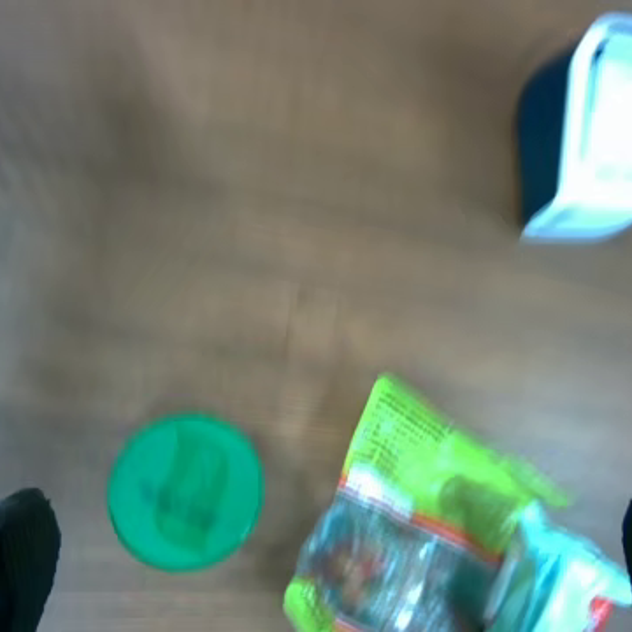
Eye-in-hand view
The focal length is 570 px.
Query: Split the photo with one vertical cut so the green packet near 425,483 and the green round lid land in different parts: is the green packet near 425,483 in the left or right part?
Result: right
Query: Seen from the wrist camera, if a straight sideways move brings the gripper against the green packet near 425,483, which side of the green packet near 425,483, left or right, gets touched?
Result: left
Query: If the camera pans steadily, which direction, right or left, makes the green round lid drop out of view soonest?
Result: right
